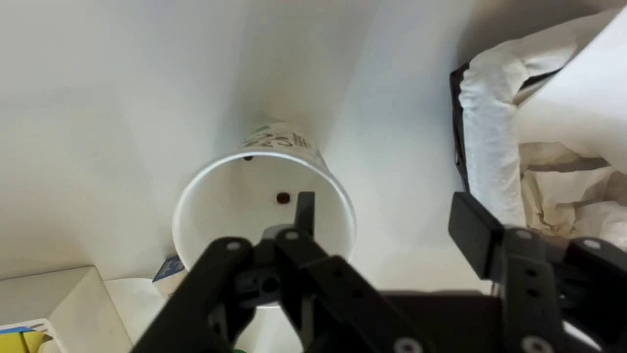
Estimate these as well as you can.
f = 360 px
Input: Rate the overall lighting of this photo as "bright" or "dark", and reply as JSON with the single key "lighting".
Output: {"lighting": "bright"}
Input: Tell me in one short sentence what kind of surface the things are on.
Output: They are on a plain white surface.
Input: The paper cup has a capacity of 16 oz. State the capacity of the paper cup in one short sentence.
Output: The paper cup has a capacity of 16 oz.
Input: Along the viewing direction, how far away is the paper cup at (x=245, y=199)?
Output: 0.274 meters
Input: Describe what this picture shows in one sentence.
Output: Black gripper parts reach in over a white surface where a white paper cup with small dark bits inside stands near a container lined with white material.
